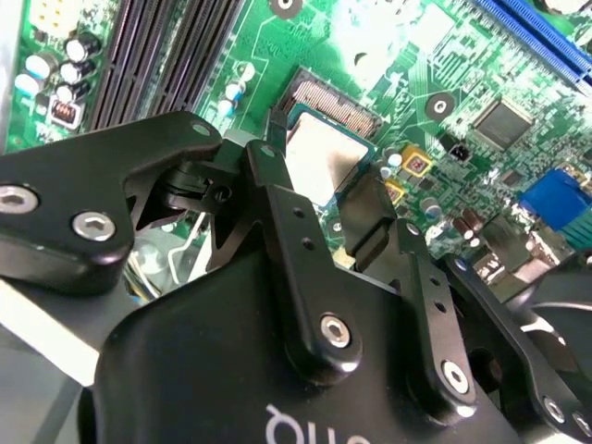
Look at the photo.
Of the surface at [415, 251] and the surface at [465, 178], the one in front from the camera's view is the surface at [415, 251].
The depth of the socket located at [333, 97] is 0.15 m.
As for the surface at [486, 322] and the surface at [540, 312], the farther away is the surface at [540, 312].
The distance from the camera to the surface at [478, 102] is 0.15 m.
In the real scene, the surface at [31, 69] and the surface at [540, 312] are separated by 0.22 m, point to point.
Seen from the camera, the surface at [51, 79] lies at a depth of 0.15 m.
